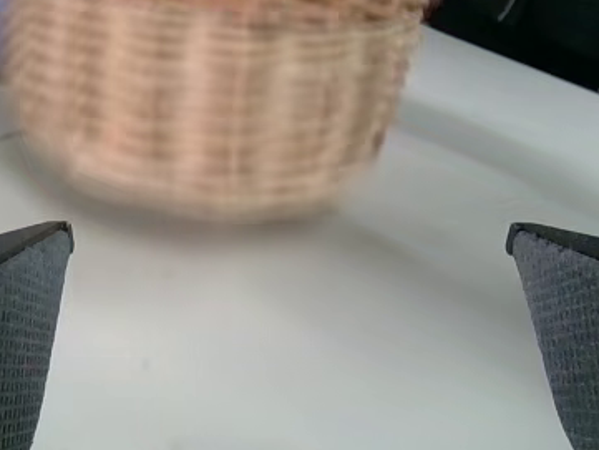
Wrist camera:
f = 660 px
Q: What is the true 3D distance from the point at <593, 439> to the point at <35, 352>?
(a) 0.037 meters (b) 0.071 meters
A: b
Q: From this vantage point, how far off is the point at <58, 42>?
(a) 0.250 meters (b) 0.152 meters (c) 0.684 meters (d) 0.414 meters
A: a
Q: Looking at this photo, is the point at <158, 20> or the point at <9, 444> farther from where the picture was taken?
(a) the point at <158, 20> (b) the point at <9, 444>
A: a
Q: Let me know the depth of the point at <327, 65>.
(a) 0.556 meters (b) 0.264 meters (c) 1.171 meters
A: b
